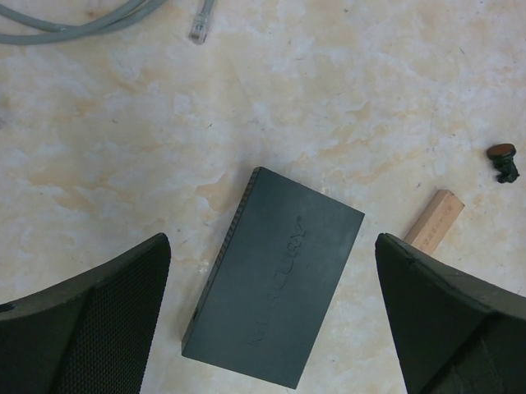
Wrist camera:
the black box at (265, 297) grip opening ... 102 millimeters
camera range to the wooden block at (427, 231) ... 332 millimeters
physical length of the black box at (265, 297) ... 157 millimeters
